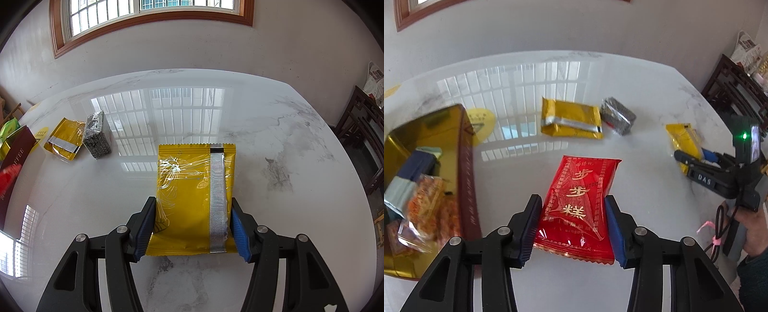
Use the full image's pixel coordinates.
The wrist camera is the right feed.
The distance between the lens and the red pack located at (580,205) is 11 cm.
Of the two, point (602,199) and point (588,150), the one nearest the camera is point (602,199).
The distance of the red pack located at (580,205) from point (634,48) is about 133 cm.
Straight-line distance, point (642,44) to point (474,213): 141 cm.
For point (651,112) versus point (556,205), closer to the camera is point (556,205).
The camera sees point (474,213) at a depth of 16 cm.
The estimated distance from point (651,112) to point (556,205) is 30 cm.
